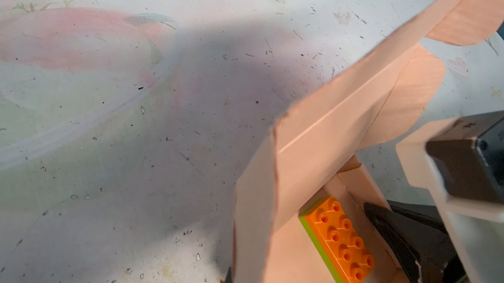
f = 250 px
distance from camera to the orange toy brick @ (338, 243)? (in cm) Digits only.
21.0
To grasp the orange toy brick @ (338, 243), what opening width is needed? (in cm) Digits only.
3.6
